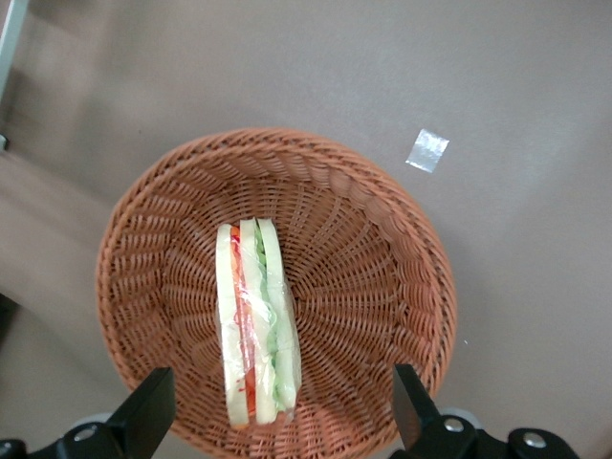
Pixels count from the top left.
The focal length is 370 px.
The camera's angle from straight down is 13 degrees.
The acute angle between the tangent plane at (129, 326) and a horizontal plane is 58 degrees.
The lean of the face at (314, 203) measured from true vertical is 86 degrees.
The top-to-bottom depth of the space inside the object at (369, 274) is 46mm.
